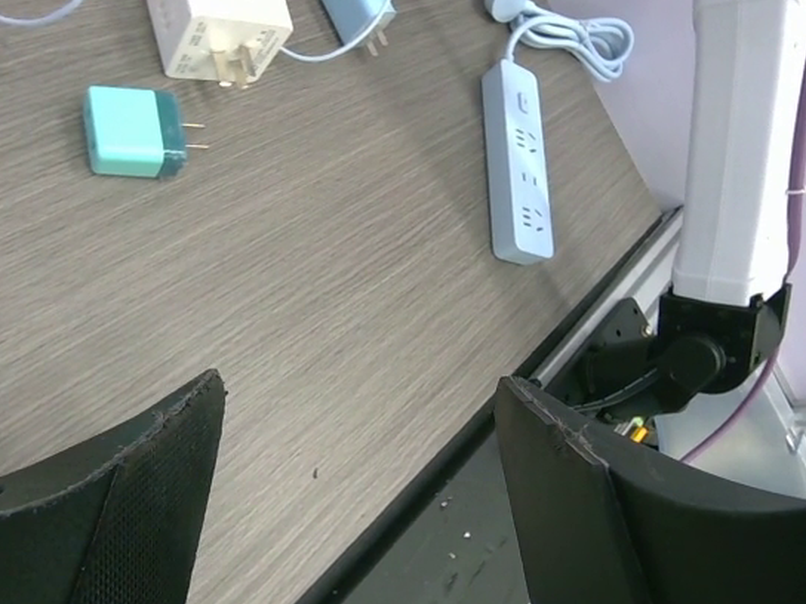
- Which way — left or right — should the gripper slide to avoid the white square adapter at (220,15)?
[1] right
[2] left
- 1
- For the white square adapter at (220,15) to reach the location of the blue charger at (134,126), what distances along the camera's left/right, up/down and forward/back are needed?
[1] right by 4.2 centimeters, then down by 6.0 centimeters, then back by 0.6 centimeters
[2] left by 4.2 centimeters, then down by 6.0 centimeters, then back by 0.6 centimeters
[3] right by 4.2 centimeters, then up by 6.0 centimeters, then back by 0.6 centimeters
[4] left by 4.2 centimeters, then up by 6.0 centimeters, then back by 0.6 centimeters
- 2
